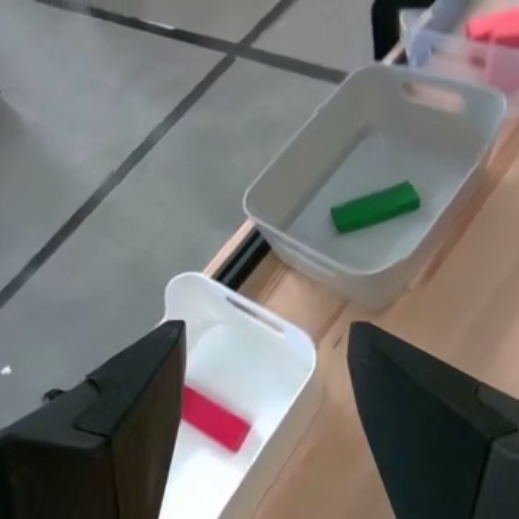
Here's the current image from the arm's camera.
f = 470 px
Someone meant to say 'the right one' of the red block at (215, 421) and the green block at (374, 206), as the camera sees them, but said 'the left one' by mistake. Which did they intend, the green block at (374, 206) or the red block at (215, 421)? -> the green block
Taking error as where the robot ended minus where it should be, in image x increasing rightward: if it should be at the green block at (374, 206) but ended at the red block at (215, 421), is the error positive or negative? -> negative
